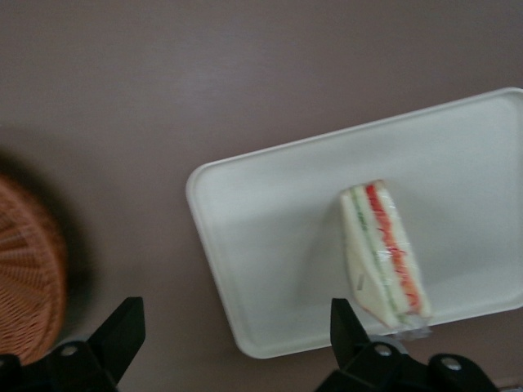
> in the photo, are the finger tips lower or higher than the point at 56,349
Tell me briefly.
In the photo, the finger tips appear higher than the point at 56,349.
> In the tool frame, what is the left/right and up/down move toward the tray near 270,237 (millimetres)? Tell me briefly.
Move 21 mm to the right and 26 mm down.
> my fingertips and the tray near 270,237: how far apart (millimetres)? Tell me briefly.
Distance is 211 mm.
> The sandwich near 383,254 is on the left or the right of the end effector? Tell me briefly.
Confirmed: right.
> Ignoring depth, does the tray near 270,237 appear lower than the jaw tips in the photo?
No.
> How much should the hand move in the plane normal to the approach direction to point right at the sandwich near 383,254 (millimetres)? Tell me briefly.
Shift 129 mm to the right and 23 mm down.
